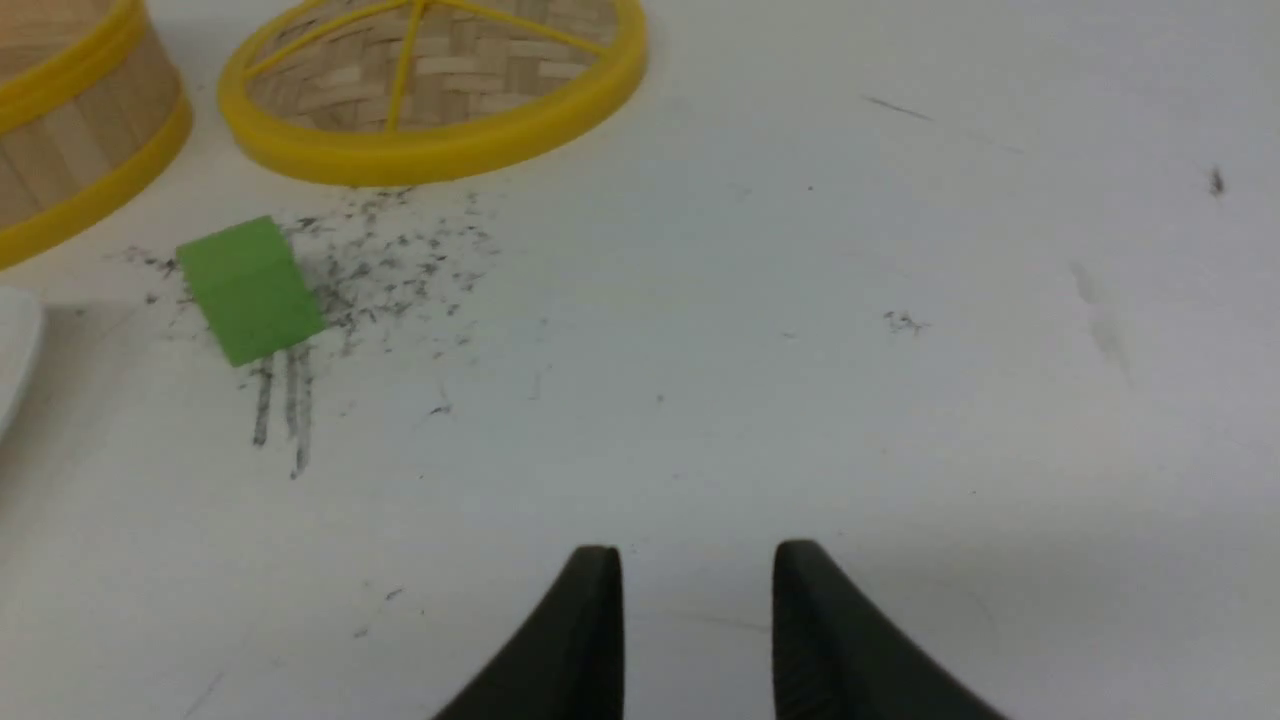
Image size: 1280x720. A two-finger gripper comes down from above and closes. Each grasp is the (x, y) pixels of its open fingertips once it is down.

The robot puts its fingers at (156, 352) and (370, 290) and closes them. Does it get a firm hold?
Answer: Yes

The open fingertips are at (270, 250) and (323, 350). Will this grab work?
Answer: Yes

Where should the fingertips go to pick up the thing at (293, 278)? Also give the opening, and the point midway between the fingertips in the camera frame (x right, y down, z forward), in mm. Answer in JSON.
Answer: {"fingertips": [[184, 339], [337, 280]], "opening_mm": 57, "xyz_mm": [-149, -25, 342]}

